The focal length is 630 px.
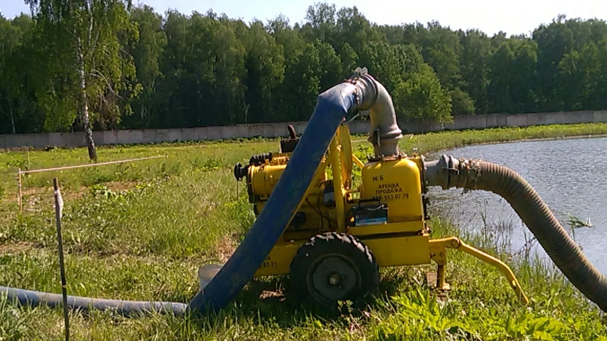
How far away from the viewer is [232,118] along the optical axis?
6504cm

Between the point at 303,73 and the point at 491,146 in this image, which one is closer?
the point at 491,146

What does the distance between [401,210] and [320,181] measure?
3.10ft

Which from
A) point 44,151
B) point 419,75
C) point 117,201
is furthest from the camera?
point 419,75

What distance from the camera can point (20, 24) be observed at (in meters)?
61.3

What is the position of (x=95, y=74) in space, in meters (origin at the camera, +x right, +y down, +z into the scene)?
(-9.43, -4.36, 28.32)

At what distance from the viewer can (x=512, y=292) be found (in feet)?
20.0

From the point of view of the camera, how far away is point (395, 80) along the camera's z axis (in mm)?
66991

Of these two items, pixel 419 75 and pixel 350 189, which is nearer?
pixel 350 189

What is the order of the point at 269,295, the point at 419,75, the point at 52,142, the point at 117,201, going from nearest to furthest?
the point at 269,295
the point at 117,201
the point at 52,142
the point at 419,75

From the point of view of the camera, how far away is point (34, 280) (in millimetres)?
6530

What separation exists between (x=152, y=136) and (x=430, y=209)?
4486 centimetres

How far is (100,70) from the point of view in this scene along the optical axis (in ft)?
94.4

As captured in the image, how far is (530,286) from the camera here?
6.74 meters

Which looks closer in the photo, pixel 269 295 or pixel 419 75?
pixel 269 295

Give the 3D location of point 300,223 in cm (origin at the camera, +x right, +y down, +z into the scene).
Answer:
(-3, 54, 633)

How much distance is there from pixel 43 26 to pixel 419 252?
26841 mm

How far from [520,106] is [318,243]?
7352cm

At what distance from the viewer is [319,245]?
5.46 meters

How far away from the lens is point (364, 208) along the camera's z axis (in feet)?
18.8

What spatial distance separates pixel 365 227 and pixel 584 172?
15.9 metres

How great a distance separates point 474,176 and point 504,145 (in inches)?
1220

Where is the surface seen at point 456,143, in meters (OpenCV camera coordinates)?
(8.70, -1.56, 35.76)
